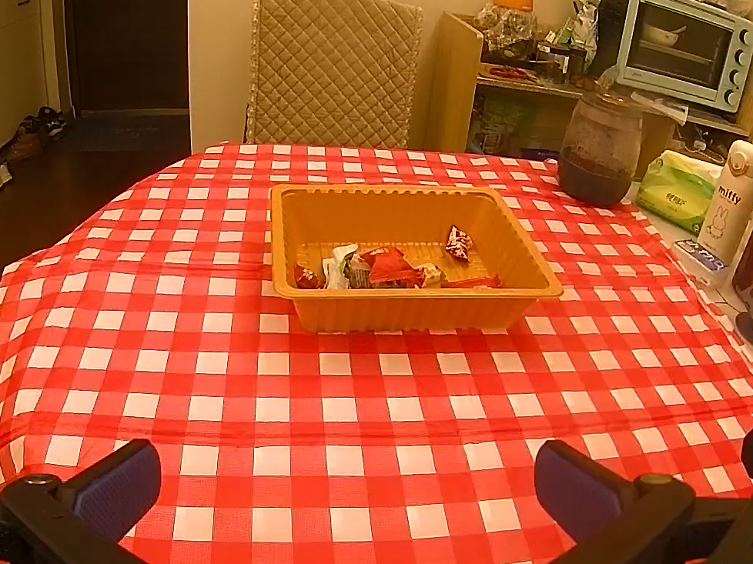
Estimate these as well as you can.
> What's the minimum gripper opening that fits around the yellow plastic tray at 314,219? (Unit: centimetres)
27.5
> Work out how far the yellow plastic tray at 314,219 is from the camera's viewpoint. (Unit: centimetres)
66.4
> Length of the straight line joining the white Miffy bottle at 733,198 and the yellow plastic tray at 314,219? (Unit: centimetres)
59.8
